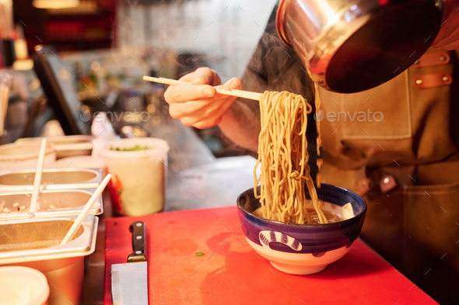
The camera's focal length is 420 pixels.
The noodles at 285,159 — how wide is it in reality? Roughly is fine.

8 centimeters

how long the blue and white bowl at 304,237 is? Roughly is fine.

15 centimeters

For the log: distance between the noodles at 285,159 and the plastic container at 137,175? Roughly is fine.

30 centimeters

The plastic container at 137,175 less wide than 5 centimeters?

no

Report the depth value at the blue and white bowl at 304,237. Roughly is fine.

54 centimeters

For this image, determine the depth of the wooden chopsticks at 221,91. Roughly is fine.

69 centimeters

